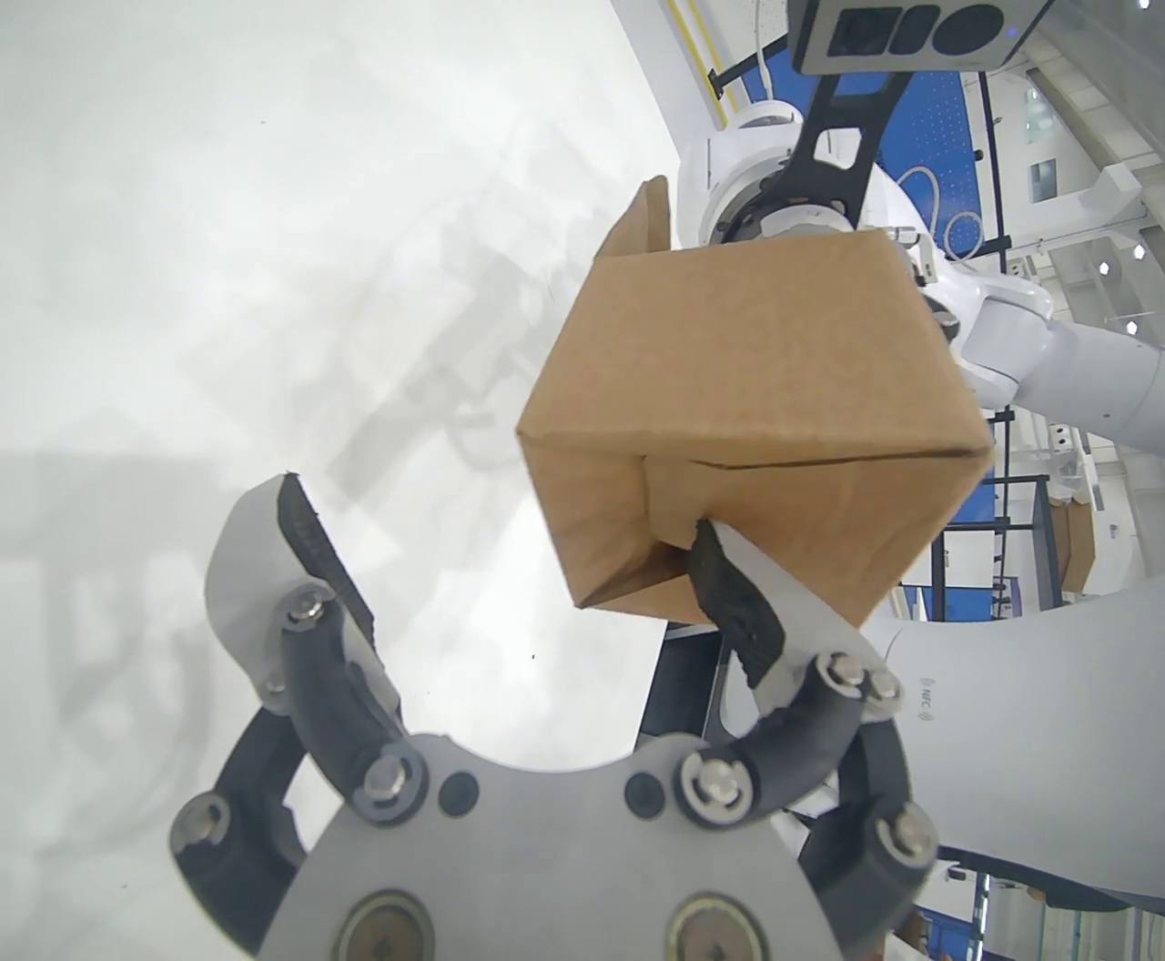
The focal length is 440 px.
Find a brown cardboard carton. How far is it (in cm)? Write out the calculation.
Position in the image: (755, 364)
Endpoints: (523, 451), (983, 420)
Span in the image = sqrt((983 - 523)**2 + (451 - 420)**2) = 461 px
True span ~ 8.2 cm
Depth = focal length * true span / span in the image = 440 * 8.2 / 461 = 7.8 cm
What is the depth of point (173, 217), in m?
0.16
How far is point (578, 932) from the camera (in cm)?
4.4
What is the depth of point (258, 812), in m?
0.07
